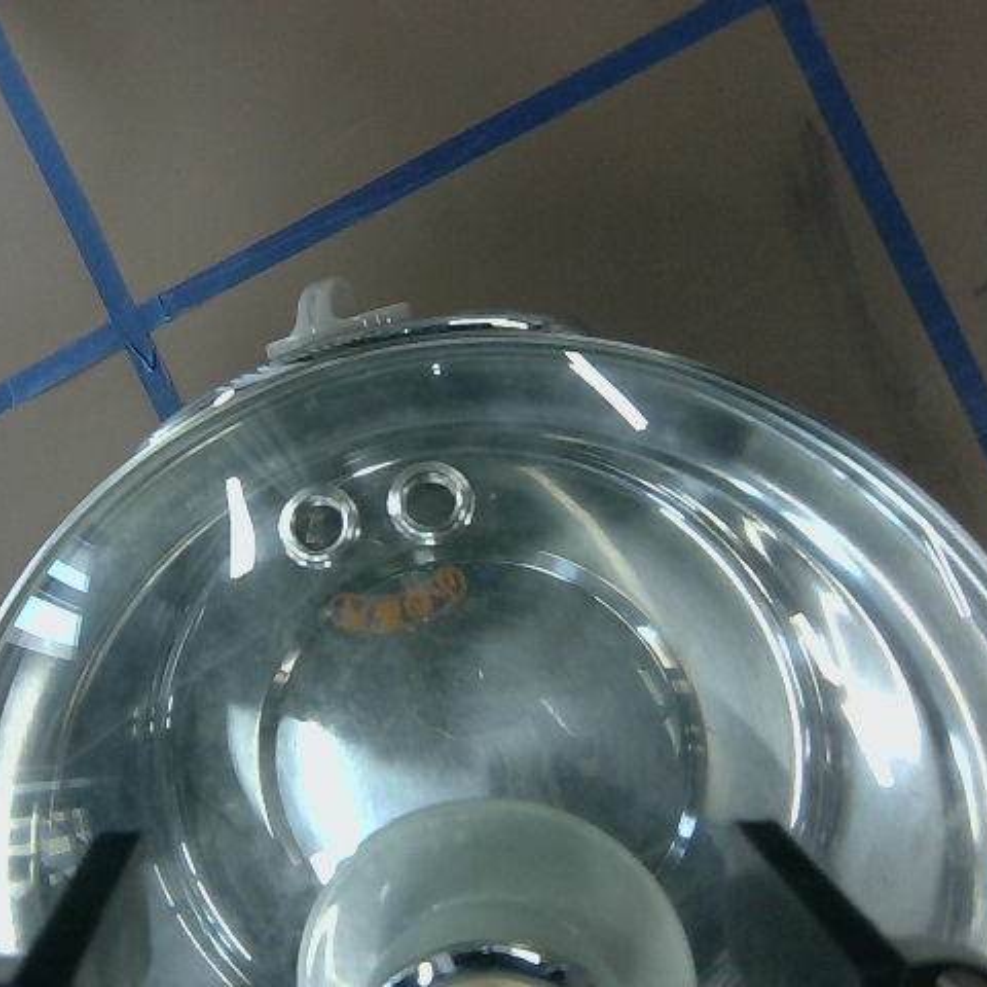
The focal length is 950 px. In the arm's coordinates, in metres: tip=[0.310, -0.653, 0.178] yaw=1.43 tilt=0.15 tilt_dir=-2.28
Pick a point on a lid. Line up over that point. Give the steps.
Lid: at (720, 615)
Spot straight below the gripper: (436, 801)
Gap right in the picture ≈ 0.065 m
Gap up in the picture ≈ 0.028 m
Picture right, in the arm's axes = (cos(yaw), sin(yaw)) = (cos(1.43), sin(1.43)) = (0.140, 0.990)
Picture up, in the arm's axes = (-sin(yaw), cos(yaw)) = (-0.990, 0.140)
Move = gap right × picture right + gap up × picture up = 0.065 × (0.140, 0.990) + 0.028 × (-0.990, 0.140) = (-0.019, 0.068) m
Goal = tip + move = (0.310, -0.653) + (-0.019, 0.068) = (0.291, -0.585) m
Distance to move = √((-0.019)² + 0.068²) = 0.071 m
Already lined up (within 0.02 m)? 0.071 ≥ 0.02, so no
